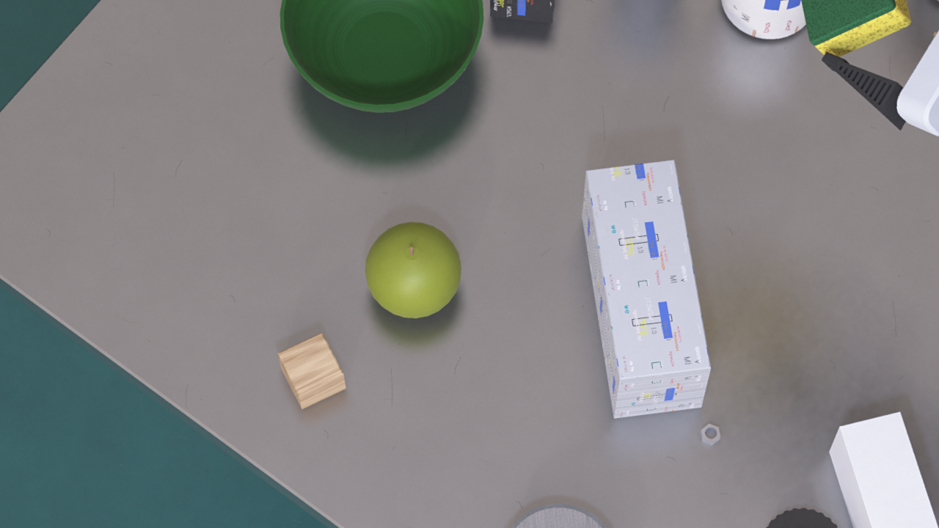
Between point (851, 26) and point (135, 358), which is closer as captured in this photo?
point (851, 26)

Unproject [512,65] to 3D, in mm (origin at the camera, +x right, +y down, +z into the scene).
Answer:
(33, -153, 1969)

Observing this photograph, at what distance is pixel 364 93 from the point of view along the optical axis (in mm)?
1952

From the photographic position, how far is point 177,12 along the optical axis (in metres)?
1.988

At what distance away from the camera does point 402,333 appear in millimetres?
1889

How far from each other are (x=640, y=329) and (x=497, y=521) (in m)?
0.177

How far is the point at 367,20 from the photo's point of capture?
198.0 centimetres

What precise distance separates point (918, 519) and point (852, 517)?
0.065m

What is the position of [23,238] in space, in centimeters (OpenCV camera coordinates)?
(-33.5, -1.9, 191.9)

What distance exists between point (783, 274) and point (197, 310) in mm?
437

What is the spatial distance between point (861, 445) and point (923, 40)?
0.360 meters

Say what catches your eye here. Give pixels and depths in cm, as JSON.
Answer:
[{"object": "nut", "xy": [710, 440], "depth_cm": 185.0}, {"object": "box", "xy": [645, 289], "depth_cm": 180.5}]

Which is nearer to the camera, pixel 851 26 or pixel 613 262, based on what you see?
pixel 851 26

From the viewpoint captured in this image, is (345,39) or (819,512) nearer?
(819,512)

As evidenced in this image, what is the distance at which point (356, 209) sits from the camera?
192.6 cm

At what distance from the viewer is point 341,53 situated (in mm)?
1969

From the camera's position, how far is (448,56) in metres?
1.957

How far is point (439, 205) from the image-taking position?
1927mm
